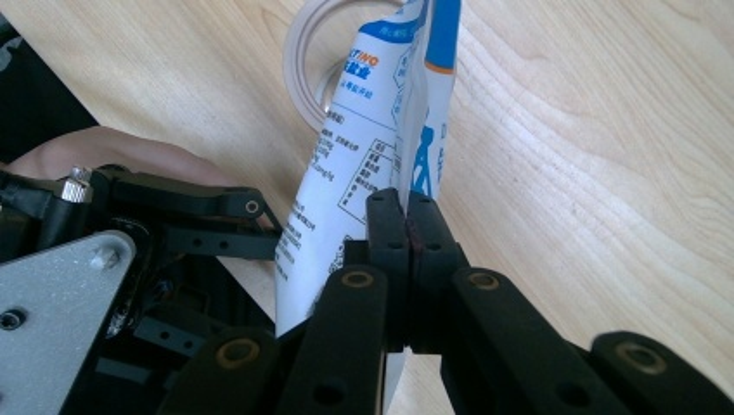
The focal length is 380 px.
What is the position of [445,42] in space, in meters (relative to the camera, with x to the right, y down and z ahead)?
(0.023, -0.047, 0.108)

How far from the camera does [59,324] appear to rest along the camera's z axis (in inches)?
3.58

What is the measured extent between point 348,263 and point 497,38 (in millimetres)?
235

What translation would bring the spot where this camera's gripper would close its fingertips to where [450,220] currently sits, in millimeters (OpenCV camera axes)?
(51, 3, 153)

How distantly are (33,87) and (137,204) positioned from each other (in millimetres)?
296

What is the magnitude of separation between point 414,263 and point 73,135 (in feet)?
0.553

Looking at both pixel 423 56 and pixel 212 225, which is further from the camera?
pixel 212 225

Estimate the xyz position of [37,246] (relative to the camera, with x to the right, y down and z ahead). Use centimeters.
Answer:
(-9.2, 1.1, 10.4)

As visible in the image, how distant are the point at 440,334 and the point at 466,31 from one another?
0.237 metres

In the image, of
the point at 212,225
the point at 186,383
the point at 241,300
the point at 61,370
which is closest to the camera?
the point at 186,383

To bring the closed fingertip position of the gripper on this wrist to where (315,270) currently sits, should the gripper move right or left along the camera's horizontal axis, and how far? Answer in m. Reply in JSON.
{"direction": "left", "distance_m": 0.029}

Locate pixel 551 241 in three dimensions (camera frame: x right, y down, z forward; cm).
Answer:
(13.1, 2.4, 26.6)

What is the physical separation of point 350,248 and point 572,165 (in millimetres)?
230

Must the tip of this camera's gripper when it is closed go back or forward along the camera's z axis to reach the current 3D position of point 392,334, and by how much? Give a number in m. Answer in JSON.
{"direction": "back", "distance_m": 0.029}

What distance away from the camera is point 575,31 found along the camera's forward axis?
0.849ft

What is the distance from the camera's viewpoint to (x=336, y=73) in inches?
10.24

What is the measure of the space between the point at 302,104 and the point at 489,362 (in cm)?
14.2

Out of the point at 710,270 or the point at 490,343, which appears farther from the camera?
the point at 710,270

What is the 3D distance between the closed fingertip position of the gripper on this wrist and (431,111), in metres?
0.038

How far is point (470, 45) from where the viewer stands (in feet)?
0.851

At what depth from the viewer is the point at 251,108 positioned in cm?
26.2

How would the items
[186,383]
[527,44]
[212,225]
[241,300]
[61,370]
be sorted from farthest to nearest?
[241,300]
[527,44]
[212,225]
[61,370]
[186,383]

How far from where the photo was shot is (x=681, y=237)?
26.6 centimetres

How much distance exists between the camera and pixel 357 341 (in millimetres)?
57

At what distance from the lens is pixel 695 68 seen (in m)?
0.260

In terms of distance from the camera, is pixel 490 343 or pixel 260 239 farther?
pixel 260 239

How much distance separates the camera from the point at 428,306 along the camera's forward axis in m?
0.082
